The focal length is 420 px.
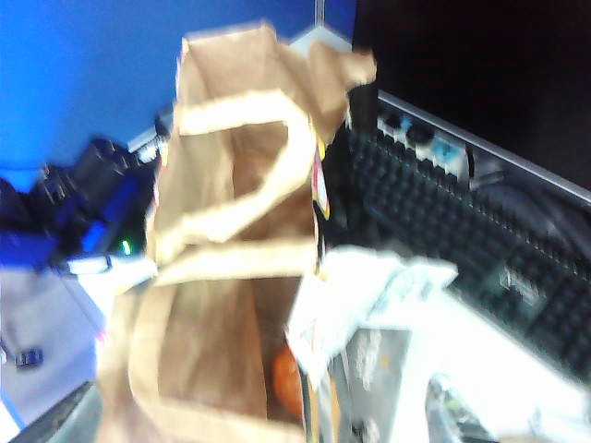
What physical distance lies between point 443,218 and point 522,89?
18.7cm

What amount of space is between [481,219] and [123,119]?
0.516 m

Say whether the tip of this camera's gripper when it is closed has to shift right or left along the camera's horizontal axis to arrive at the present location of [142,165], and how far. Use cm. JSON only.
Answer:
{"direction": "left", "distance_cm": 13.0}

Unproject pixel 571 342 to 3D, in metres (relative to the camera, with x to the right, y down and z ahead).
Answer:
(0.300, 0.136, 0.467)

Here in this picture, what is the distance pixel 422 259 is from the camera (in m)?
0.528

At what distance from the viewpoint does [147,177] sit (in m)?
0.369

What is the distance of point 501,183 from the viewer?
22.29 inches

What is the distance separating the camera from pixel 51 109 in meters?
0.528

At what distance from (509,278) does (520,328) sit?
2.27 inches

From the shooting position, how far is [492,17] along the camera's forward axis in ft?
1.202

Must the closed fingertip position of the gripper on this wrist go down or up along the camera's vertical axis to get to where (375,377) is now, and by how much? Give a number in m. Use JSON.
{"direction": "down", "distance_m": 0.141}

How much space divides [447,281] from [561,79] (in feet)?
0.830

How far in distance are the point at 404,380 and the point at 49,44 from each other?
554 mm

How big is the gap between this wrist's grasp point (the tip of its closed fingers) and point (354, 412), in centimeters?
40.4

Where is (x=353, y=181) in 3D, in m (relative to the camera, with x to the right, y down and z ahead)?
(0.073, -0.054, 0.582)

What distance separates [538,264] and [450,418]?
48.6 cm

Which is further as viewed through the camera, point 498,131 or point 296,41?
point 296,41

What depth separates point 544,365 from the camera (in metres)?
0.471

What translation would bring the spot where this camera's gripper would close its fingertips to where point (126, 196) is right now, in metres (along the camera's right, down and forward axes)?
(-0.134, -0.057, 0.250)

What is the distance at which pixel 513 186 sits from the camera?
0.561 m

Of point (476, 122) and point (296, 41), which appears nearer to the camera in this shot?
point (476, 122)

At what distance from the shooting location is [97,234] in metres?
0.352

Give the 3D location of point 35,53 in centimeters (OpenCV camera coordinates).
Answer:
(-29.8, -18.7, 47.3)

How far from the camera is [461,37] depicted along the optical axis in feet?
1.299
